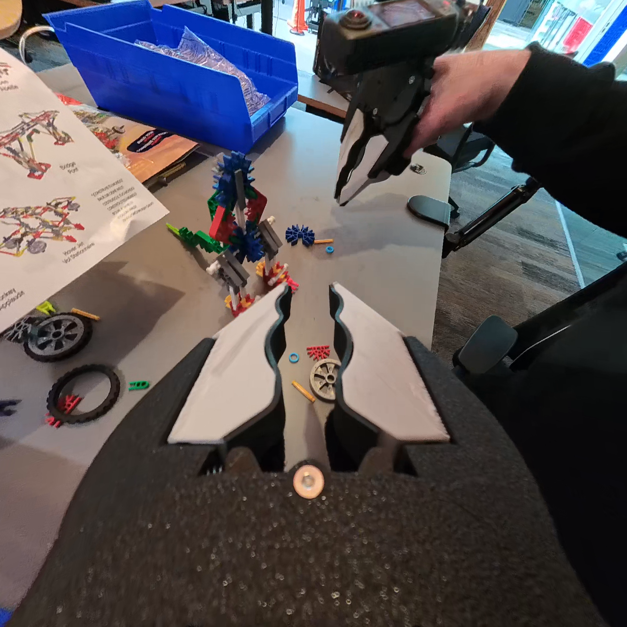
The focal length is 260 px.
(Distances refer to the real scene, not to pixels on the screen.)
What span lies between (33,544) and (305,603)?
9.06 inches

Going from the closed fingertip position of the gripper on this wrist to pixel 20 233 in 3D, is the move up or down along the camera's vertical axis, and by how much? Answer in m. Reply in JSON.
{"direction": "up", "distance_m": 0.031}

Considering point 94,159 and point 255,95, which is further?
point 255,95

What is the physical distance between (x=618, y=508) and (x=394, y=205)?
15.33 inches

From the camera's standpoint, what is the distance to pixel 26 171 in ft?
0.520

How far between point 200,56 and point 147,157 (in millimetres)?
243

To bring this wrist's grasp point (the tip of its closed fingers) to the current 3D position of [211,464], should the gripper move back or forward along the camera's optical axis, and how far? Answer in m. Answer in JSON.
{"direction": "back", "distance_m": 0.092}

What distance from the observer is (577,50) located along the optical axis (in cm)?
324.0

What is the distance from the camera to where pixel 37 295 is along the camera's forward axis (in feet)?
0.504

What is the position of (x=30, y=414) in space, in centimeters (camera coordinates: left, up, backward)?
(21.0, -7.5, -19.5)

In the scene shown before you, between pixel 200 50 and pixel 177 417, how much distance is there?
2.028ft

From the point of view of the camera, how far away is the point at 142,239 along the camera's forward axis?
30.1cm

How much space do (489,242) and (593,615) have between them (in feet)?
8.298

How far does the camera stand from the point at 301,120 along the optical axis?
52.7 cm

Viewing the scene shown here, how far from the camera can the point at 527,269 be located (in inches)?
77.71

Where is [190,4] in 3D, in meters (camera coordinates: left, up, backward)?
(0.908, 2.288, -1.947)

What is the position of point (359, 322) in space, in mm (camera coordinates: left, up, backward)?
(-18, -4, -102)

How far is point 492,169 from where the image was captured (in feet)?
9.039

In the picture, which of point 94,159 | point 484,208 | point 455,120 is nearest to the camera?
point 94,159

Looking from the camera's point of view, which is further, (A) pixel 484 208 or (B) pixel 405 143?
(A) pixel 484 208

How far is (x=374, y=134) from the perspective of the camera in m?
0.291

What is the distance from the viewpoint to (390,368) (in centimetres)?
8.2

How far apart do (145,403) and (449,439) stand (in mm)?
79

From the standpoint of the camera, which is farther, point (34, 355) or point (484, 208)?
point (484, 208)

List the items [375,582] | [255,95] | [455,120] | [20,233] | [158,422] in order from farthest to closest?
[255,95]
[455,120]
[20,233]
[158,422]
[375,582]

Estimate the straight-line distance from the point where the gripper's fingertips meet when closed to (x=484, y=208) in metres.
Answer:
2.756

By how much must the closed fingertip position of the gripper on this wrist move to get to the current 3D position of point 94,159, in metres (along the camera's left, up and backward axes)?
(0.153, 0.092, -0.033)
